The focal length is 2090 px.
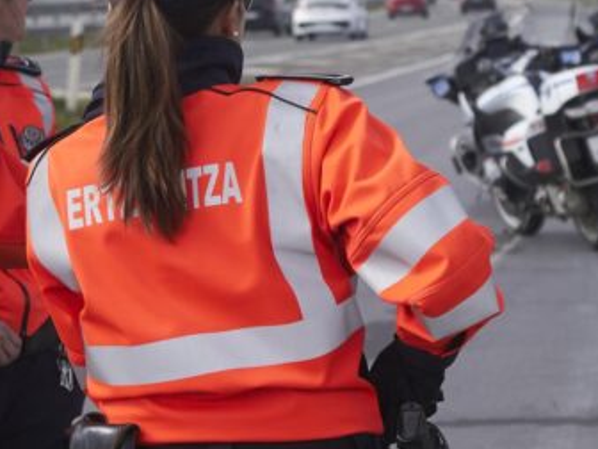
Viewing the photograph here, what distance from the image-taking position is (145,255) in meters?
3.09

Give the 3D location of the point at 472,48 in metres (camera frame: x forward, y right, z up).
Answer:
(14.78, 1.23, 1.24)

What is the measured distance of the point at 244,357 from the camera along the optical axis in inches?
119

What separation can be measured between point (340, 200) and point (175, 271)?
0.27 m

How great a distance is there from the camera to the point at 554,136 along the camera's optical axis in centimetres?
1311

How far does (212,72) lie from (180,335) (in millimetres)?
403

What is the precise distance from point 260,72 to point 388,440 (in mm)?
641

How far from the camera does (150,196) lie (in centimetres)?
303

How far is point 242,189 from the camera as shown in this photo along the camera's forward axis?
9.97 ft

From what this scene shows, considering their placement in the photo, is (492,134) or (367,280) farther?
(492,134)

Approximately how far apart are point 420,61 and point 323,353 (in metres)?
39.4

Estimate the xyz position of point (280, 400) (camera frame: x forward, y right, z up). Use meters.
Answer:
(3.02, -0.03, -0.25)

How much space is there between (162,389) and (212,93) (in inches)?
17.6

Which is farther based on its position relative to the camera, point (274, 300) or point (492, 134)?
point (492, 134)

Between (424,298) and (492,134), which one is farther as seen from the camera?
(492,134)

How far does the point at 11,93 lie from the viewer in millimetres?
4466

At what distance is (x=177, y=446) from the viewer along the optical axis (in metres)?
3.04

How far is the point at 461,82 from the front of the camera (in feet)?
47.8

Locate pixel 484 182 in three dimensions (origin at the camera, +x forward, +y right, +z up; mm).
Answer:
(14128, 1258, 283)

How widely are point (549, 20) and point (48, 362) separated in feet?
38.3

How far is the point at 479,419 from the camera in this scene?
8.22 metres
